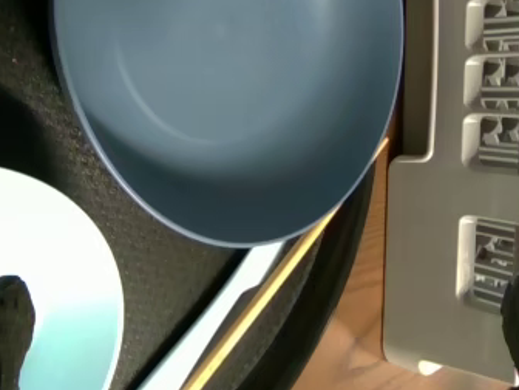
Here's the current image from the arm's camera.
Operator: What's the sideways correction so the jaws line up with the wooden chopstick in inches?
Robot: left 1.2 inches
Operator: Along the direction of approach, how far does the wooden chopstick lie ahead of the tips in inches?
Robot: 4.2 inches
